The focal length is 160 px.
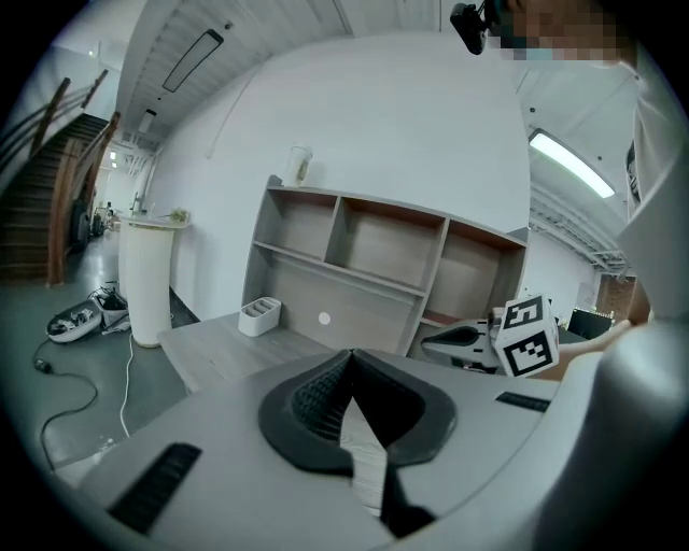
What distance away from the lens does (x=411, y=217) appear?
47.2 centimetres

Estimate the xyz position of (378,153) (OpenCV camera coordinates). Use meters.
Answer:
(0.126, -0.470, 0.545)

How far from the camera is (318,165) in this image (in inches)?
24.50

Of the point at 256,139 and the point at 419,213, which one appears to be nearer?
the point at 419,213

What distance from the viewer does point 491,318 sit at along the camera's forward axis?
0.613 feet

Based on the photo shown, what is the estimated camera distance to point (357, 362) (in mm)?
94

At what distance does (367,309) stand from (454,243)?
38.2 cm

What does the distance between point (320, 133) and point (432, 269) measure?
76.1cm

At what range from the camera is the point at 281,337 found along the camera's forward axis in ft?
1.993

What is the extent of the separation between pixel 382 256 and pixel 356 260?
9.5 centimetres

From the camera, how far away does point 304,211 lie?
2.112ft

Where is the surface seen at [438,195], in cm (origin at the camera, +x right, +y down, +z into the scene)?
(32.2, -27.2, 49.0)

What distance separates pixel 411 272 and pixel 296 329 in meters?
0.530

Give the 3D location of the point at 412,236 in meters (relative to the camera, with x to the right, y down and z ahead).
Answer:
(0.228, -0.127, 0.526)

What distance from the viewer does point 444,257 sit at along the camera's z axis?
1.635 feet

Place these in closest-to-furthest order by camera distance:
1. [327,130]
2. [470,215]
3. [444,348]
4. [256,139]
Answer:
[444,348]
[470,215]
[327,130]
[256,139]

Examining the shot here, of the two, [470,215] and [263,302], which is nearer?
[470,215]

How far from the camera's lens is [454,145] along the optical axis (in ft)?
1.493

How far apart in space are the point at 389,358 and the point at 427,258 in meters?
0.486

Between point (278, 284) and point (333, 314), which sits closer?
point (333, 314)

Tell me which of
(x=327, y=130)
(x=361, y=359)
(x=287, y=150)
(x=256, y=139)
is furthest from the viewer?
(x=256, y=139)

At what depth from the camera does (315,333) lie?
0.651 metres

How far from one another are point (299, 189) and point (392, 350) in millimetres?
660
